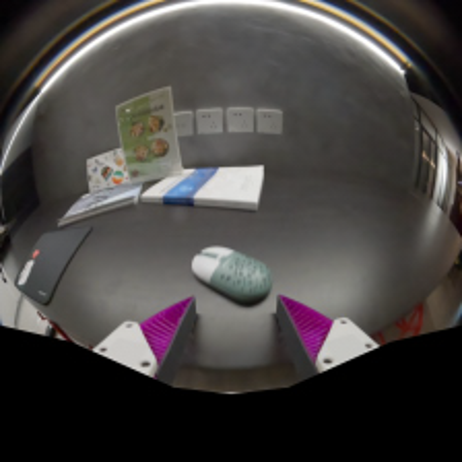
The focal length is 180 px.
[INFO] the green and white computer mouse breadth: 5.3 cm.
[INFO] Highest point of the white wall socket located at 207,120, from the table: 23.6 cm.
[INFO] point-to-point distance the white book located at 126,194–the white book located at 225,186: 29.9 cm.
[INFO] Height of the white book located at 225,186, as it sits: 3.4 cm.
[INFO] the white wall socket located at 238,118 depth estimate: 52.2 cm.
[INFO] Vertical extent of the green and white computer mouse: 2.9 cm.
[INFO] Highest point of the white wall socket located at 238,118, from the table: 23.4 cm.
